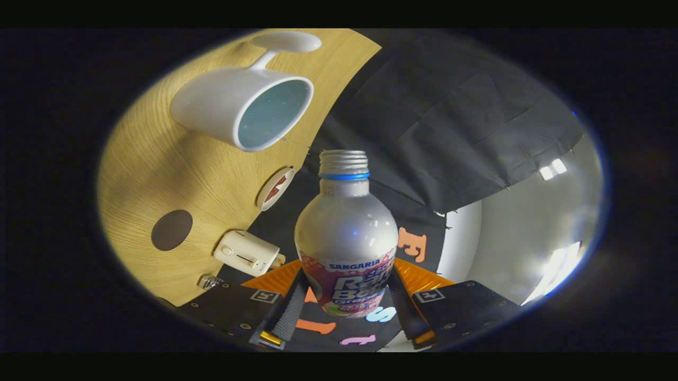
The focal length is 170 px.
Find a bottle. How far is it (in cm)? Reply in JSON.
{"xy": [345, 229], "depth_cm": 8.5}
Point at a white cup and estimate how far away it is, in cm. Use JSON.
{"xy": [239, 103], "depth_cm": 7.4}
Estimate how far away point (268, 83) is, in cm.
7.6
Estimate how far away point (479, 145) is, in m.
0.577
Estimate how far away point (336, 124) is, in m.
0.779
